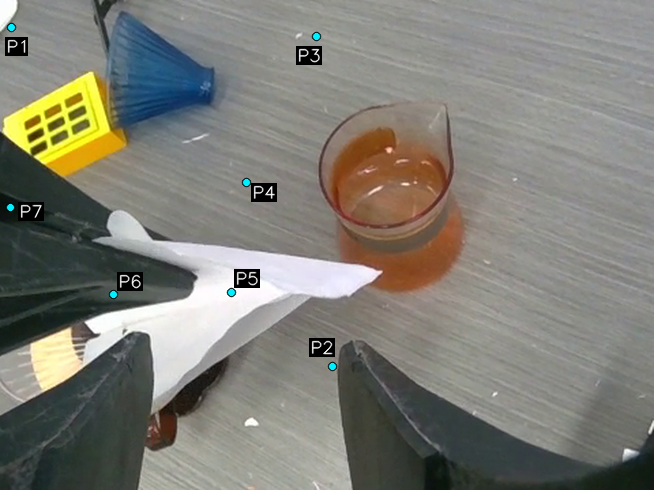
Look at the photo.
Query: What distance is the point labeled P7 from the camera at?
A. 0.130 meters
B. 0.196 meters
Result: A
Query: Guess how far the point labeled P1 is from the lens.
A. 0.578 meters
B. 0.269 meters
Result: A
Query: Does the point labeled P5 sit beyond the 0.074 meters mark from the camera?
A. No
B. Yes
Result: B
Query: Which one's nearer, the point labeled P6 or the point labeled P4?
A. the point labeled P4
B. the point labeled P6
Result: B
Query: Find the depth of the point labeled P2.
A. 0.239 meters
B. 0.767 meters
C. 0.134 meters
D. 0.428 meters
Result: D
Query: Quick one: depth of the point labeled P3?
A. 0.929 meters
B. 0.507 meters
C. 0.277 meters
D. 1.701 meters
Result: B
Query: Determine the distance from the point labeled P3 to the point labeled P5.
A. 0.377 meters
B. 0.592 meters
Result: A
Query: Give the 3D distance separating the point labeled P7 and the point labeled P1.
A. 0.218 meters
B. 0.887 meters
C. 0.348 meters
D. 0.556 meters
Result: D
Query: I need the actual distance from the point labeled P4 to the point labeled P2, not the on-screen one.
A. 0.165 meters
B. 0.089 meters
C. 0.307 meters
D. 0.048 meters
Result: A
